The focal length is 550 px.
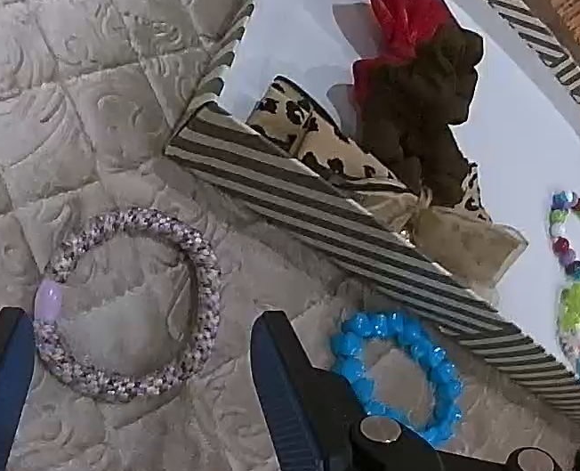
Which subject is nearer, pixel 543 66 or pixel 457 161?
pixel 457 161

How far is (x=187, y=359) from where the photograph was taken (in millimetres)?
153

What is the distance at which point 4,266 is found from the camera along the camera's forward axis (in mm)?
136

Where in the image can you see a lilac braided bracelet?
(130,303)

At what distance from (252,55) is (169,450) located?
15.0cm

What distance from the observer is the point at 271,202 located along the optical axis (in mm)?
181

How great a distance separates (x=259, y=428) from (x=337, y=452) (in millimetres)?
94

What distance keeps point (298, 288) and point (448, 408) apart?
87 mm

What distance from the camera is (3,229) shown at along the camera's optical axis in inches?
5.46

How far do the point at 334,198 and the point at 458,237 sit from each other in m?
0.073

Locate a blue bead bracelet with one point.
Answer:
(397, 366)

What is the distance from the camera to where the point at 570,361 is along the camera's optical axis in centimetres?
29.9

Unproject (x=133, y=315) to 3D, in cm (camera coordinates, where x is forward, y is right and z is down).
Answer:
(15.5, -4.5, 2.4)

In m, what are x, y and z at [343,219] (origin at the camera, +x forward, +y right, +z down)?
(0.177, 0.017, -0.005)

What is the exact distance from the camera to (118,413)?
0.144m

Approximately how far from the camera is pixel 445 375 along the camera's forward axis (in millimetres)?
219

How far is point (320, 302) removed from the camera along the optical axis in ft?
0.653

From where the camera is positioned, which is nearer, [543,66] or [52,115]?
[52,115]

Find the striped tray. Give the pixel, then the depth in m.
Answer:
[325,226], 0.184 m

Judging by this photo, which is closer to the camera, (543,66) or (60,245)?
(60,245)
